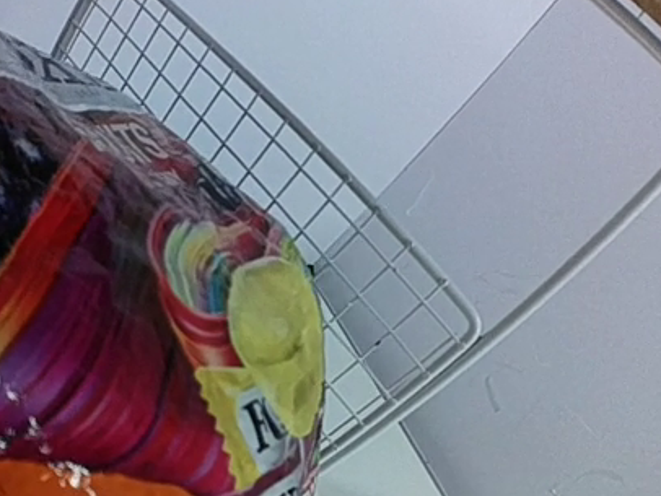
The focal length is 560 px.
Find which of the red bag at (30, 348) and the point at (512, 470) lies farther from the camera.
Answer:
the point at (512, 470)
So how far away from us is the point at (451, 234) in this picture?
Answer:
706 millimetres
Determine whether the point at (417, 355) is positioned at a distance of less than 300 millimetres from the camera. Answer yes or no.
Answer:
no
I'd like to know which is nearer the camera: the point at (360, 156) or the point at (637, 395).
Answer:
the point at (637, 395)
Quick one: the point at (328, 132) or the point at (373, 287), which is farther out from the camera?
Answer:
the point at (373, 287)
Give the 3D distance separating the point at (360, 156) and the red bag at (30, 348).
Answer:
643 millimetres
